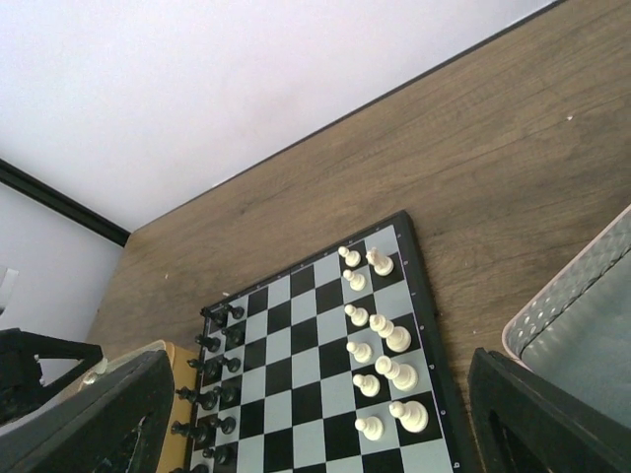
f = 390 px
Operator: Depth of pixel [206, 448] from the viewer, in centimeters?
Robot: 35.3 centimeters, roughly.
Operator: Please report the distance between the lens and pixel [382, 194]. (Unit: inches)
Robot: Its depth is about 17.0 inches.
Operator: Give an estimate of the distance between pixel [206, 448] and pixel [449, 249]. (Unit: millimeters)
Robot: About 287 millimeters apart.
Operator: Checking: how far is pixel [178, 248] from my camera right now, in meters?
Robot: 0.668 meters or so.
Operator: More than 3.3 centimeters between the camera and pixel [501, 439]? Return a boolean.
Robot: true
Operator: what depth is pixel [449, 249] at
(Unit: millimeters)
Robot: 342 millimeters from the camera.
